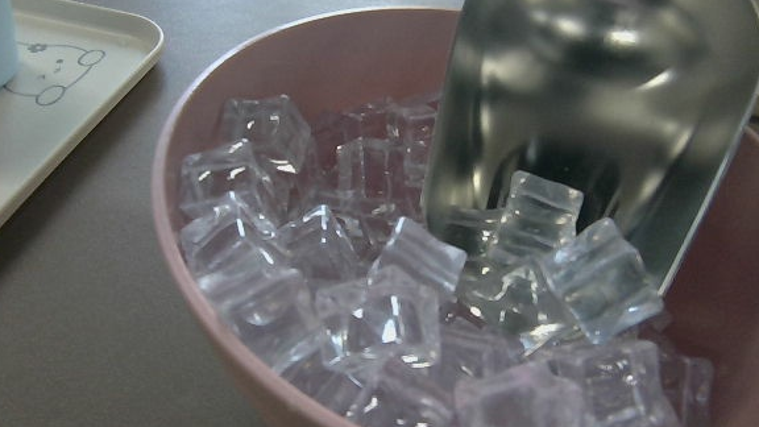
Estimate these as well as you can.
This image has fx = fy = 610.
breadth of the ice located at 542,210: 0.9in.
